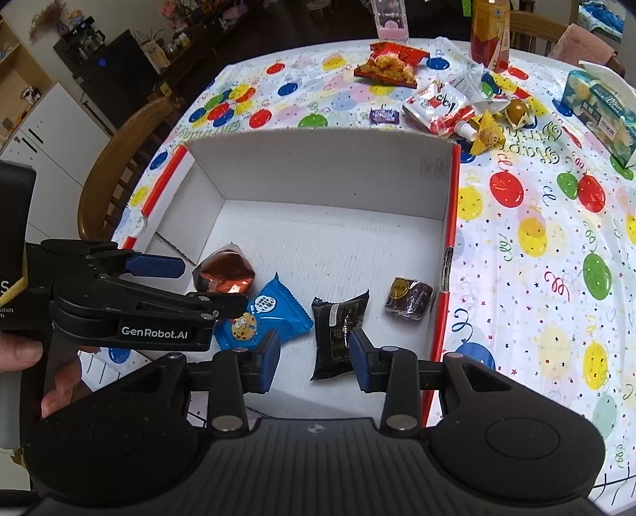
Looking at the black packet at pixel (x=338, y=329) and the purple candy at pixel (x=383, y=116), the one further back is the purple candy.
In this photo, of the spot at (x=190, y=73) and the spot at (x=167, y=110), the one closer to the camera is the spot at (x=167, y=110).
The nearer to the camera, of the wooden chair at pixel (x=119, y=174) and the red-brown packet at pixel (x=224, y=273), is the red-brown packet.
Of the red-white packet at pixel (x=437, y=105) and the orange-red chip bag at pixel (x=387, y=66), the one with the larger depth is the orange-red chip bag.
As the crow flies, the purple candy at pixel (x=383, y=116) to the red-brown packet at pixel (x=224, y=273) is 29.1 cm.
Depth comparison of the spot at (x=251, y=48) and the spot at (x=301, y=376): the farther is the spot at (x=251, y=48).
